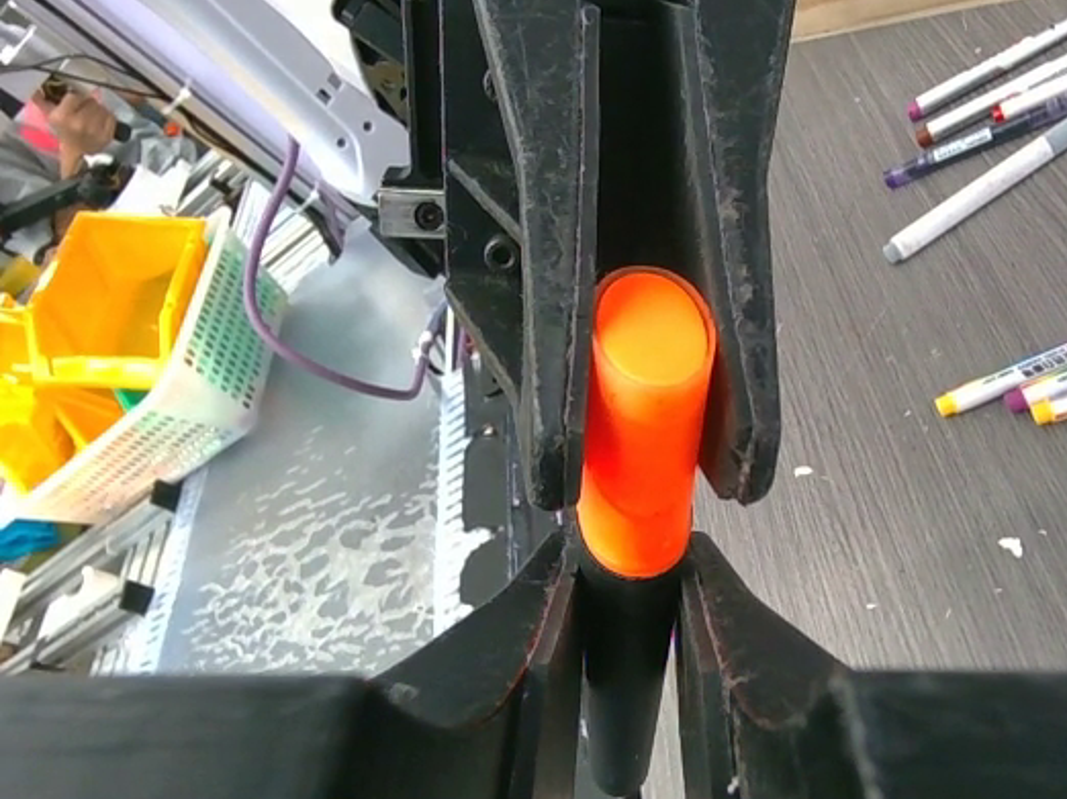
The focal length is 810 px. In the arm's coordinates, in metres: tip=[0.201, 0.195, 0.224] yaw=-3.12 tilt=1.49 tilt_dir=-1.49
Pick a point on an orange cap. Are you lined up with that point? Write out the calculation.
Orange cap: pixel (657, 340)
Where the gripper would land if lowered straight down: (937, 771)
Offset right in the picture ~ 0.037 m (as if seen from straight overhead; perspective puts the point's pixel left of the landing spot)
Offset up in the picture ~ -0.007 m (as if seen from straight overhead; perspective puts the point's pixel above the landing spot)
Picture right, in the arm's axes = (cos(yaw), sin(yaw)) = (cos(-3.12), sin(-3.12)) = (-1.000, -0.022)
Picture up, in the arm's axes = (-sin(yaw), cos(yaw)) = (0.022, -1.000)
Move = offset right * picture right + offset up * picture up = 0.037 * (-1.000, -0.022) + (-0.007) * (0.022, -1.000) = (-0.037, 0.006) m
Goal = tip + move = (0.201, 0.195) + (-0.037, 0.006) = (0.164, 0.201) m
Length of the move = sqrt((-0.037)**2 + 0.006**2) = 0.037 m
Lined up (within 0.02 m)? 0.037 >= 0.02, so no
